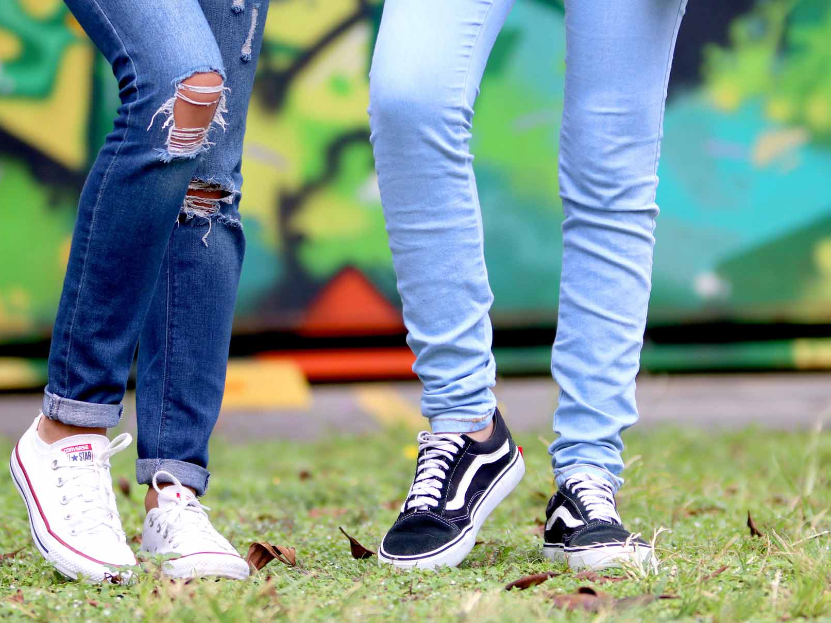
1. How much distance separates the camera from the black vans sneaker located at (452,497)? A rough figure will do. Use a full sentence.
The distance between the lens and the black vans sneaker located at (452,497) is 203 cm.
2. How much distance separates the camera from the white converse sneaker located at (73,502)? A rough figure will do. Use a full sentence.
The distance between the lens and the white converse sneaker located at (73,502) is 199 cm.
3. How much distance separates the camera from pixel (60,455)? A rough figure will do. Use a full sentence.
The distance between the lens and pixel (60,455) is 200 cm.
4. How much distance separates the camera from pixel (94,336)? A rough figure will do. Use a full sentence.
The distance between the lens and pixel (94,336) is 196 cm.
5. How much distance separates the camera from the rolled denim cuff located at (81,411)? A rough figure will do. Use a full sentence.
The distance between the lens and the rolled denim cuff located at (81,411) is 198 cm.
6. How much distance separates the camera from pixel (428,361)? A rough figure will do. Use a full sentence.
The distance between the lens and pixel (428,361) is 206 cm.
